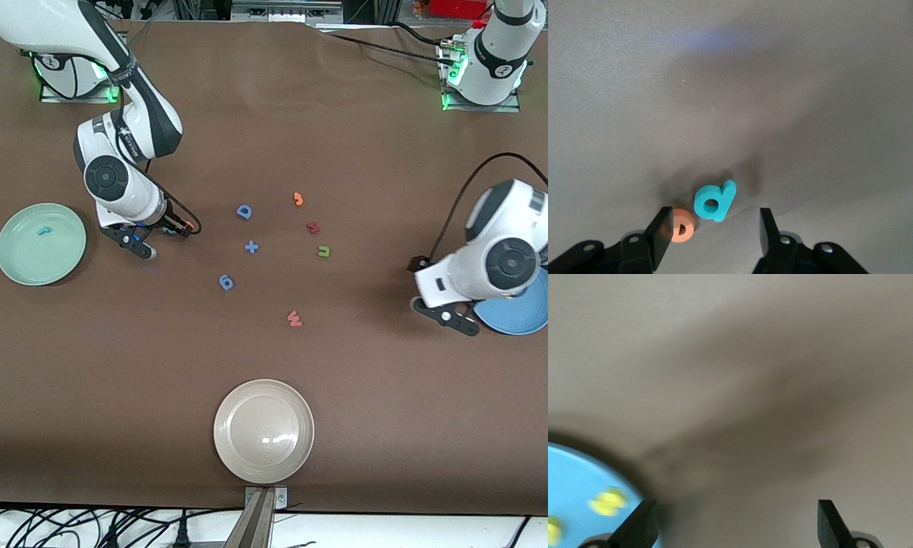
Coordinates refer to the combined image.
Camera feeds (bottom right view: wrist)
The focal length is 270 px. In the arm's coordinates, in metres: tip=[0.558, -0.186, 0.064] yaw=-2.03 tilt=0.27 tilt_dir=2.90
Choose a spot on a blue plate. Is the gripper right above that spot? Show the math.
Blue plate: at (563, 484)
Going straight down, the gripper lands at: (738, 447)
Offset right in the image ~ -0.145 m
Offset up in the image ~ -0.023 m
Image right, in the arm's axes = (cos(yaw), sin(yaw)) = (cos(-2.03), sin(-2.03)) = (-0.443, -0.896)
Image up, in the arm's axes = (-sin(yaw), cos(yaw)) = (0.896, -0.443)
Move = offset right * image right + offset up * image up = -0.145 * (-0.443, -0.896) + (-0.023) * (0.896, -0.443) = (0.044, 0.140) m
Target = tip + move = (0.558, -0.186) + (0.044, 0.140) = (0.602, -0.046) m
Distance to move = sqrt(0.044**2 + 0.140**2) = 0.147 m
Lined up (within 0.02 m)? 0.147 >= 0.02, so no
